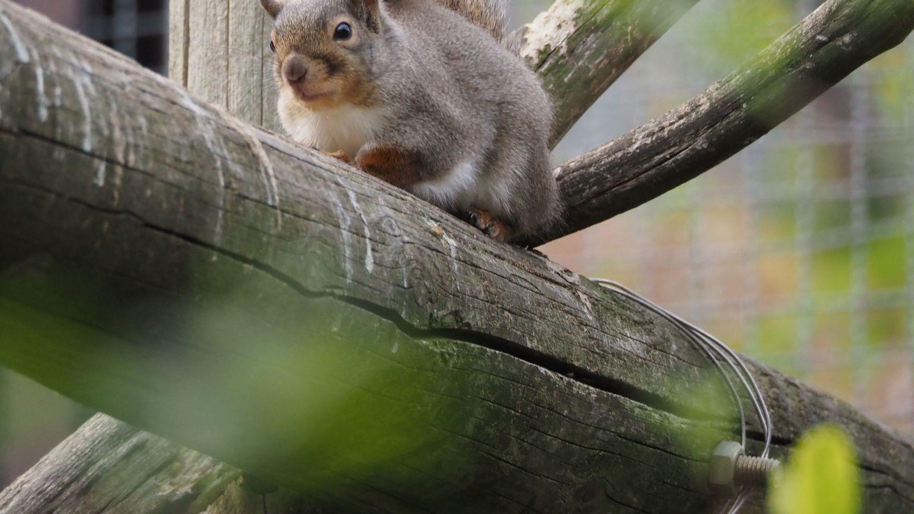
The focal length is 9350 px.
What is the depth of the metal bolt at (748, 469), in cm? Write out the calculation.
Opposite edges: (709, 465), (779, 465)
Physical span ≈ 3.7 cm
Apparent span = 779 - 709 = 70 px
Distance = focal length * physical span / apparent span = 9350 * 3.7 / 70 = 494.2 cm
